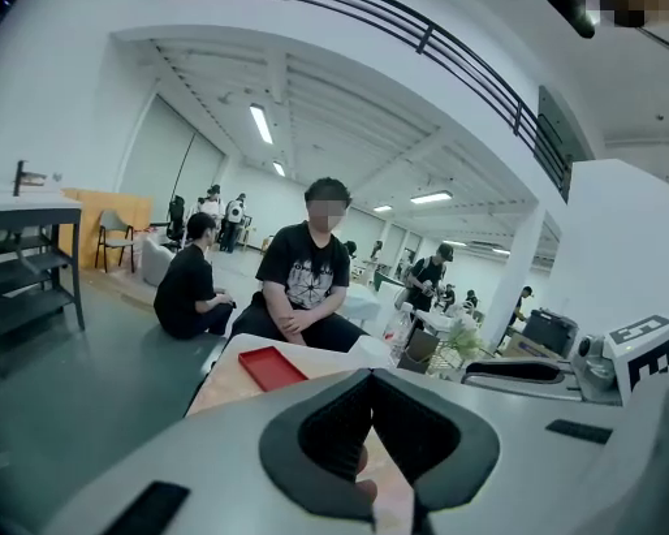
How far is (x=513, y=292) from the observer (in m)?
1.78

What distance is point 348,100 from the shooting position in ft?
6.46

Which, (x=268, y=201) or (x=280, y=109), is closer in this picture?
(x=280, y=109)

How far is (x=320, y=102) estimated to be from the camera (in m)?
2.15

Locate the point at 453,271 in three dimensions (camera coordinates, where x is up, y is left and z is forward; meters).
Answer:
(-0.086, -3.089, 4.515)

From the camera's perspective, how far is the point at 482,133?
1336 mm

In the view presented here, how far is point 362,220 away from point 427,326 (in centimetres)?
342.6

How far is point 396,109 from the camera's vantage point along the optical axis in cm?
181.9

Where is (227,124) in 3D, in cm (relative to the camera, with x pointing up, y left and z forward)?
(303.3, 239.2, 353.6)

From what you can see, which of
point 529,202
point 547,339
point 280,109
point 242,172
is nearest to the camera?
point 547,339

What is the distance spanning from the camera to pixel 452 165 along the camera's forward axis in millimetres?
2407

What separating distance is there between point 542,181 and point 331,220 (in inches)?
112.24

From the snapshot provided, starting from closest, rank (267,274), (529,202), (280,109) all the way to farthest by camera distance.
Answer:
(267,274), (529,202), (280,109)

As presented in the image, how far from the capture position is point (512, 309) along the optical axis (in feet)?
5.96

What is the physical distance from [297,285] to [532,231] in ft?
9.14

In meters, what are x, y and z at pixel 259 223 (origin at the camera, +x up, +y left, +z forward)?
(1.118, 1.909, 4.898)

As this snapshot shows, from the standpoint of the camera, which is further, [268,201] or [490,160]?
[268,201]

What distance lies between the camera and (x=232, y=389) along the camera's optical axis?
13.25 inches

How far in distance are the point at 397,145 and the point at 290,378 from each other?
3.16 metres

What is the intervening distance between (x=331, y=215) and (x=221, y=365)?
71.9cm

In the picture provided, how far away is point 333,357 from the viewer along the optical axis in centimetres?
55.4

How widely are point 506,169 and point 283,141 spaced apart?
4136mm

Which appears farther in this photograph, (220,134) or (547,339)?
(220,134)
